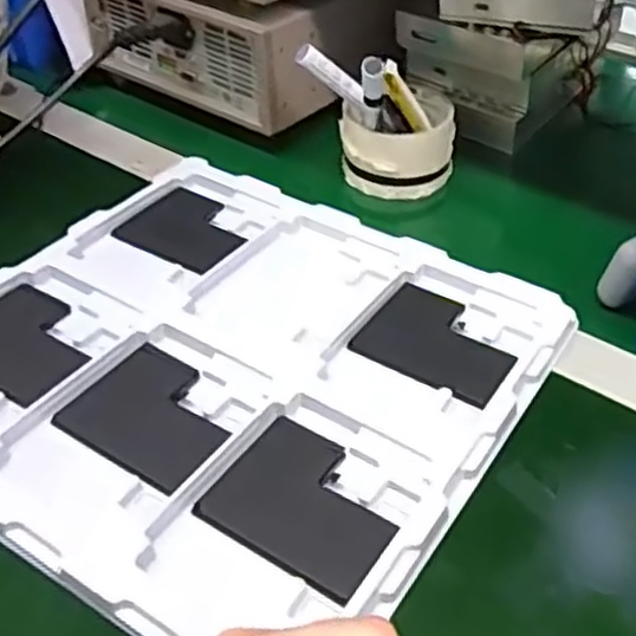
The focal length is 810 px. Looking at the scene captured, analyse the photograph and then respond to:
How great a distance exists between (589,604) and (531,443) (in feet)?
0.291

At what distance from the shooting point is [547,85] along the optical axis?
27.06 inches

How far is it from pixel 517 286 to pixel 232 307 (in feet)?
0.577

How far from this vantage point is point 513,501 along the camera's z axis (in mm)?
398

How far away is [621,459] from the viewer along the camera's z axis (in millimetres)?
411

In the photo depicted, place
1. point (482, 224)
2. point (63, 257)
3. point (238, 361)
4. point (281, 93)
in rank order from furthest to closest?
point (482, 224) > point (281, 93) > point (63, 257) > point (238, 361)

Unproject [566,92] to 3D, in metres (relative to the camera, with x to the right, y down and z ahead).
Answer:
(0.226, -0.205, 0.699)

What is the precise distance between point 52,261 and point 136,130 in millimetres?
272

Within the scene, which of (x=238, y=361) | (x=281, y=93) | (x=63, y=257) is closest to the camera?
(x=238, y=361)

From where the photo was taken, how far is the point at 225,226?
0.569 m

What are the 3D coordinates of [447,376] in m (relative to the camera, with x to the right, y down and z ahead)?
(0.072, 0.032, 0.449)

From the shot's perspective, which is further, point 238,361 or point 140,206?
point 140,206

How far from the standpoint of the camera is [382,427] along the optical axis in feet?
1.400

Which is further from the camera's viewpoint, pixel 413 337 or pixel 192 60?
pixel 192 60

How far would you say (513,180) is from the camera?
0.744m

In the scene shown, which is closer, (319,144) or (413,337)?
(413,337)

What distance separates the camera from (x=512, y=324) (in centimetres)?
47.7

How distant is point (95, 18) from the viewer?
694 mm

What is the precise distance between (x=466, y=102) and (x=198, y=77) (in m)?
0.224

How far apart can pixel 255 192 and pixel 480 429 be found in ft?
0.849

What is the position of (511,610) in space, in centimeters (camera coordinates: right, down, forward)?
(8.3, 12.3, 35.3)

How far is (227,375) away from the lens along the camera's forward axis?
1.506 ft

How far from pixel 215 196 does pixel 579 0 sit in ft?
1.000
